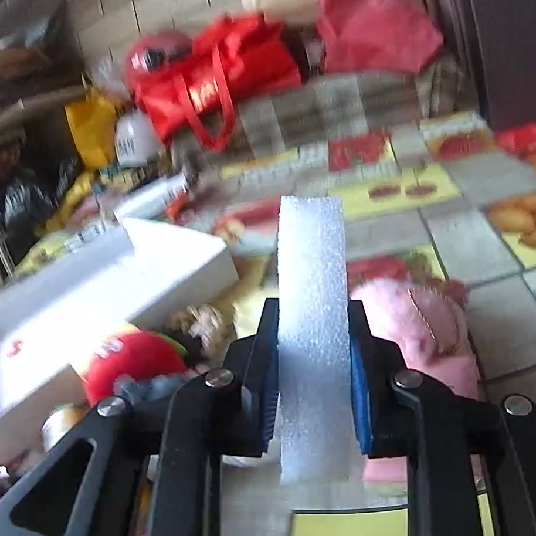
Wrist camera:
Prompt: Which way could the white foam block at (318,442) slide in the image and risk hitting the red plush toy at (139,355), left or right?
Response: left

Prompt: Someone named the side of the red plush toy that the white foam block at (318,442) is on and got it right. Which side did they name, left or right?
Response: right

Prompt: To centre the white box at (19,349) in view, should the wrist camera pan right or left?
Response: left

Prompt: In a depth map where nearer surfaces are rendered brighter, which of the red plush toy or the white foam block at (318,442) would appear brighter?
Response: the white foam block

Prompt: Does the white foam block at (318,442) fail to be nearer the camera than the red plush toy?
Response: no

